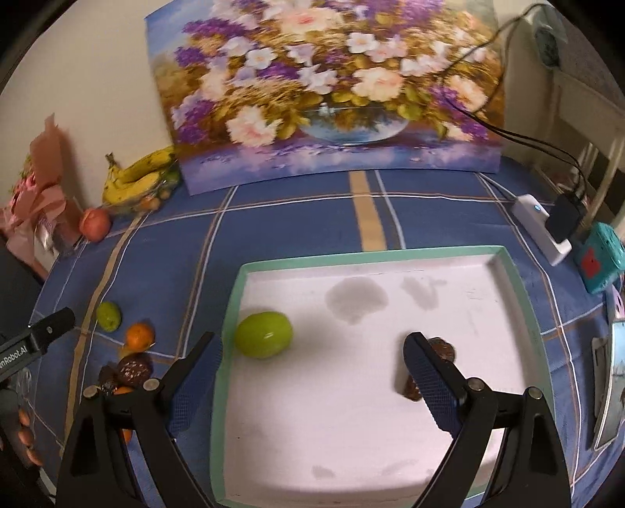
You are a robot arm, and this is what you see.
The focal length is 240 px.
- If you moved straight from the lens to each object at the same pace, which trip, to the green fruit located at 263,334 or the flower painting, would be slower?
= the flower painting
- Suppose a leash fixed at the camera lets a toy go as far as the flower painting at most. Could the toy get to the green fruit located at 263,334?
= yes
